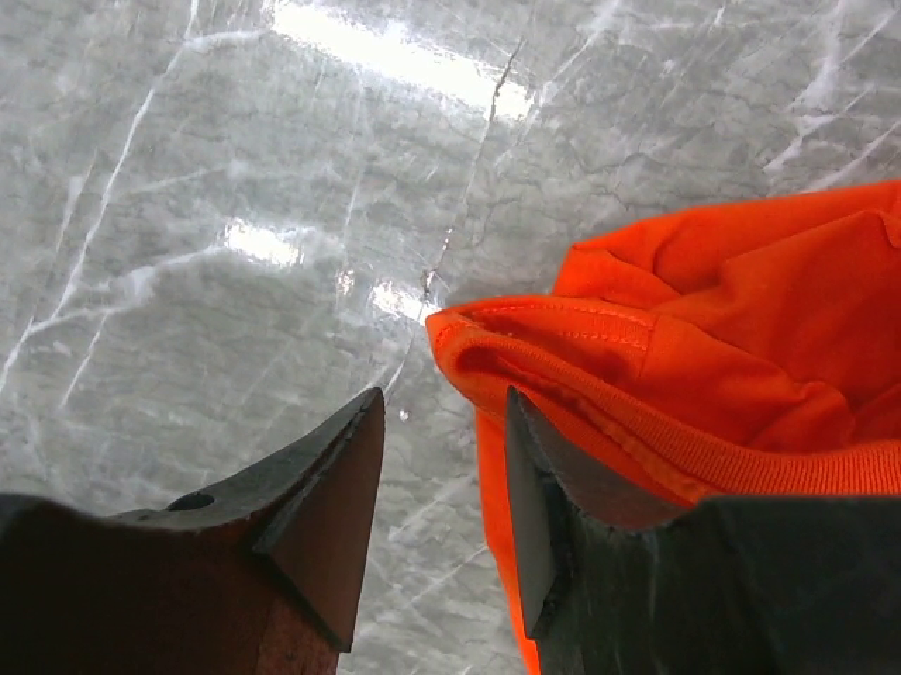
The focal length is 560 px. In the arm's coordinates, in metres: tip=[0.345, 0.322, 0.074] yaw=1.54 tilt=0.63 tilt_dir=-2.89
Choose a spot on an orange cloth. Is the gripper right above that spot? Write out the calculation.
Orange cloth: pixel (711, 348)
Spot straight below the gripper: (461, 373)
Error right in the image ≈ 0.073 m
Error up in the image ≈ 0.013 m
Image right, in the arm's axes = (cos(yaw), sin(yaw)) = (cos(1.54), sin(1.54)) = (0.031, 1.000)
Image up, in the arm's axes = (-sin(yaw), cos(yaw)) = (-1.000, 0.031)
Move = error right × image right + error up × image up = 0.073 × (0.031, 1.000) + 0.013 × (-1.000, 0.031) = (-0.011, 0.073) m
New position = tip + move = (0.345, 0.322) + (-0.011, 0.073) = (0.334, 0.395) m
Distance to move = √((-0.011)² + 0.073²) = 0.074 m
Lined up (within 0.02 m)? 0.074 ≥ 0.02, so no
